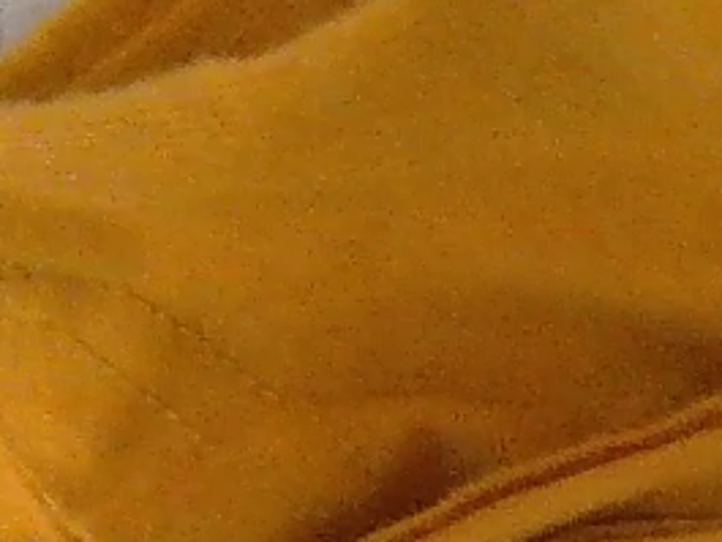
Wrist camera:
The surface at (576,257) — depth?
8.6 centimeters
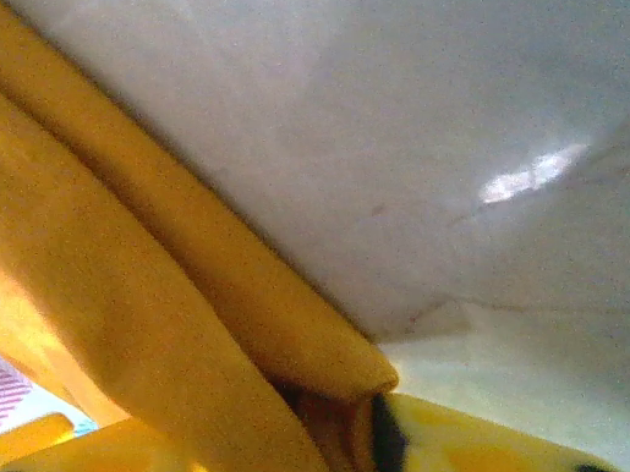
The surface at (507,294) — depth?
6.1 centimeters
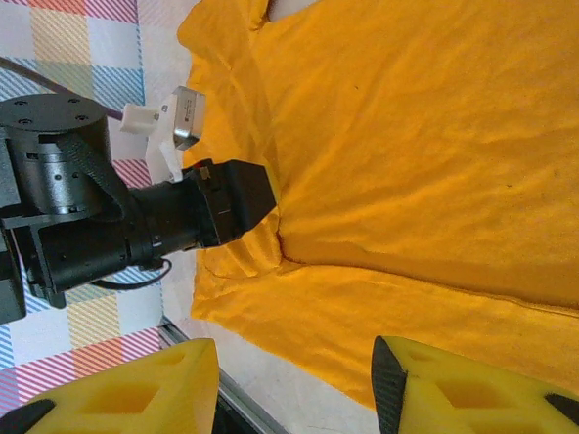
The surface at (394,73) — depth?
24.8 centimeters
